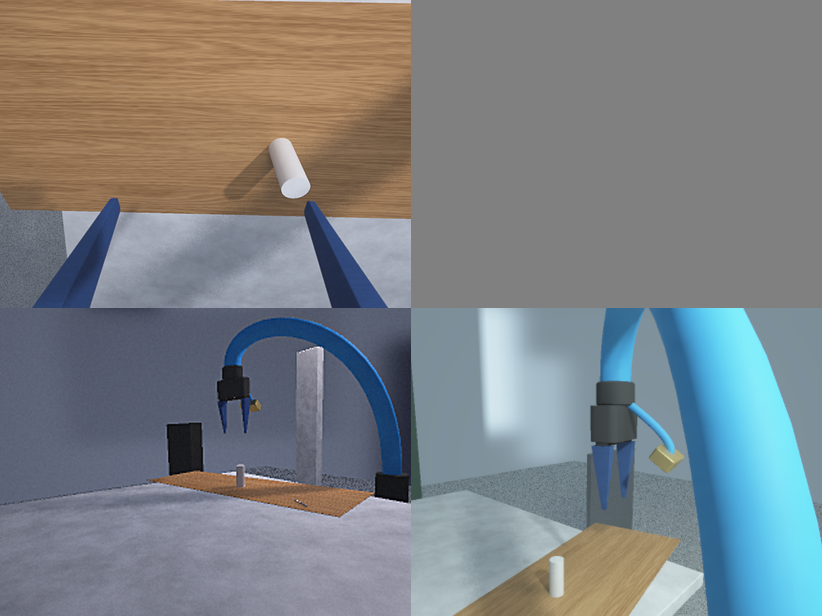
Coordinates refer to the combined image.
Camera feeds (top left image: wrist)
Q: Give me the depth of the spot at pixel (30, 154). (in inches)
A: Approx. 11.9 in.
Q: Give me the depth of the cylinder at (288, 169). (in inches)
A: Approx. 9.5 in.
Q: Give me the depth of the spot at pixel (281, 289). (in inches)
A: Approx. 18.4 in.
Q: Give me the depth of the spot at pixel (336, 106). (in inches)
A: Approx. 10.3 in.
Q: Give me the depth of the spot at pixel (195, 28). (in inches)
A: Approx. 8.8 in.
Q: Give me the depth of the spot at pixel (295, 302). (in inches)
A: Approx. 19.4 in.
